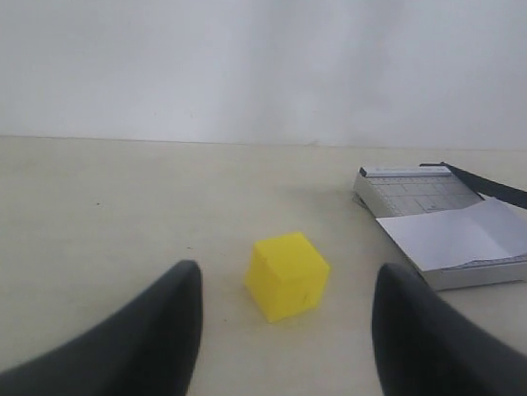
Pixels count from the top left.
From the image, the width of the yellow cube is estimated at 0.090 metres.
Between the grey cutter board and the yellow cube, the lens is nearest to the yellow cube.
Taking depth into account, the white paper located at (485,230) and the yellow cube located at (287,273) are 0.329 metres apart.
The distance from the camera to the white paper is 0.641 metres.
